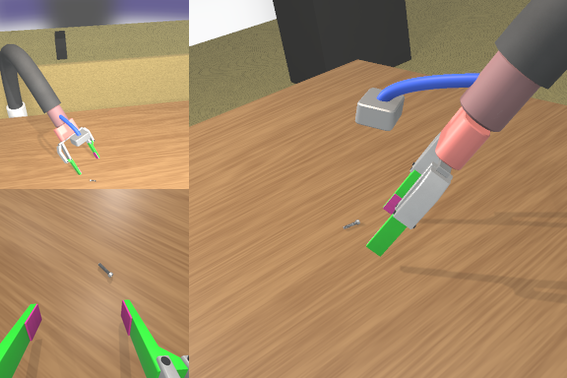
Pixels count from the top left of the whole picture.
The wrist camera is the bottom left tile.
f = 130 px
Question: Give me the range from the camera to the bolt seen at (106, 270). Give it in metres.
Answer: 0.149 m

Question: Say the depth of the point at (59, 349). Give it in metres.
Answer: 0.134 m

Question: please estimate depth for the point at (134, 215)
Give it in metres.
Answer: 0.172 m

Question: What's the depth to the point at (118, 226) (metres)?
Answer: 0.170 m

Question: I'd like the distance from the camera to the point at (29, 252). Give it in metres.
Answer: 0.169 m

